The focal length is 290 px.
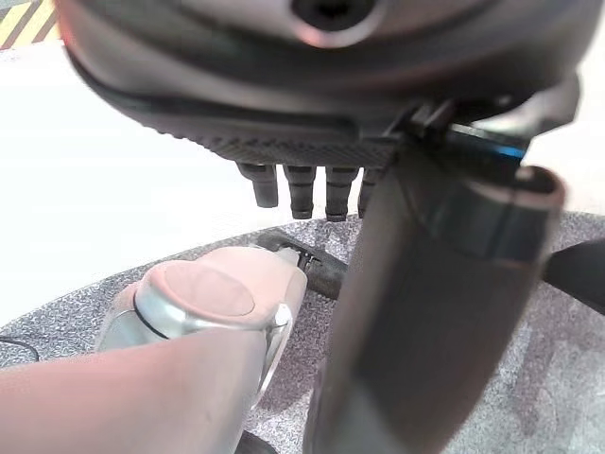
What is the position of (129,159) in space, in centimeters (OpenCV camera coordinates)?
(-33.0, -13.9, 50.8)

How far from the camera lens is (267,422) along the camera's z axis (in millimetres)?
517

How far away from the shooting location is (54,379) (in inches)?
3.59

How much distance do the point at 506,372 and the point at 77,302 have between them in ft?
2.61

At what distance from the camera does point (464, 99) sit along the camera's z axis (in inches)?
2.12

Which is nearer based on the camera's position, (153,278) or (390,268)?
(390,268)

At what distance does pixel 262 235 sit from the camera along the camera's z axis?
1.697ft

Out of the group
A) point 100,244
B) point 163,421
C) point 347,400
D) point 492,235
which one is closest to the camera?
point 492,235

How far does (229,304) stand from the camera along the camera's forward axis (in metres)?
0.19

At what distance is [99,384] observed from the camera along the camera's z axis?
0.322 feet

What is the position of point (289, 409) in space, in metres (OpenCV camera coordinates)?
(-0.047, 0.309, 0.520)

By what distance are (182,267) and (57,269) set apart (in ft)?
1.56

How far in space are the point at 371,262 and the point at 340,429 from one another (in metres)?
0.05

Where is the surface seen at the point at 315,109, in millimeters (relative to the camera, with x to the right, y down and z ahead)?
(0, -24, 53)

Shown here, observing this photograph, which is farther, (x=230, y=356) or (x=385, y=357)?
(x=230, y=356)

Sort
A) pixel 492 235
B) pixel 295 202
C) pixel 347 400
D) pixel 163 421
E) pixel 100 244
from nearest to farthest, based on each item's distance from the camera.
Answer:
pixel 492 235 → pixel 347 400 → pixel 163 421 → pixel 295 202 → pixel 100 244

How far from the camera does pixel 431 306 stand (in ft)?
0.19

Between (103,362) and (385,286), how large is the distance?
0.364 feet

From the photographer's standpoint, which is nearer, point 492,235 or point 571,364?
point 492,235

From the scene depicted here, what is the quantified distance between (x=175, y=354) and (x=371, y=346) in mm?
106

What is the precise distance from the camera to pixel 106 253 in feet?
1.65

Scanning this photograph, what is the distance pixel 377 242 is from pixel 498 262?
2.3 cm

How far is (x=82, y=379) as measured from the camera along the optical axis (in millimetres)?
96
